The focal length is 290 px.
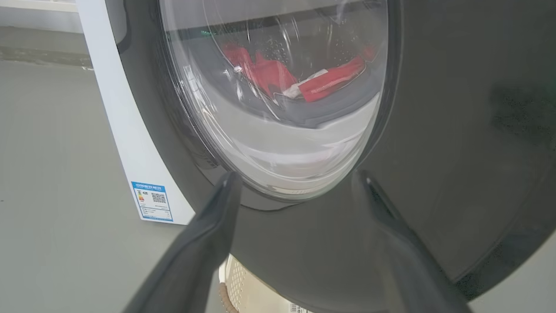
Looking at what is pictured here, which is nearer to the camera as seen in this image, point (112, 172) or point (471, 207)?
point (471, 207)

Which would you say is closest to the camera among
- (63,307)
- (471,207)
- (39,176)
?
(471,207)

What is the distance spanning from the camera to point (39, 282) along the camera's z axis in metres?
0.52

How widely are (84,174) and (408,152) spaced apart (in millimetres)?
785

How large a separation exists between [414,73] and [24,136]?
1001 millimetres

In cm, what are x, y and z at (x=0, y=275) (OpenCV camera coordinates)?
(-49.2, 21.1, 51.7)

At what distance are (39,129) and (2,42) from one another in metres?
0.55

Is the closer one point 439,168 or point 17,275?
point 439,168

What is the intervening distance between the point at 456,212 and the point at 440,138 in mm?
39

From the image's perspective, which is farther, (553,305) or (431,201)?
(553,305)

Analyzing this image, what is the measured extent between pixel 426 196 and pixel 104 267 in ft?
1.97

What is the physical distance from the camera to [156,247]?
59.8cm

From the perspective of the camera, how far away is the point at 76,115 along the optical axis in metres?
0.90

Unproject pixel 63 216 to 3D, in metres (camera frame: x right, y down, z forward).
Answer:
(-0.453, 0.128, 0.624)

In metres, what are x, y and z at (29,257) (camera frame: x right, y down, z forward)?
(-0.464, 0.190, 0.549)

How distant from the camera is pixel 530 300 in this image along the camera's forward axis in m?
0.61

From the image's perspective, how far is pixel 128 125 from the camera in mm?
489

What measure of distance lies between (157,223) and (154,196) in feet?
0.31

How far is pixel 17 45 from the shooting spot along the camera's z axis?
3.530 ft

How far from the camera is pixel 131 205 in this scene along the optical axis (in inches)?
26.28

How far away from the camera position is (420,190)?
155mm

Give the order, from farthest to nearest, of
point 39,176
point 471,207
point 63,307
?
point 39,176, point 63,307, point 471,207

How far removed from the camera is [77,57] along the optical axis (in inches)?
42.40
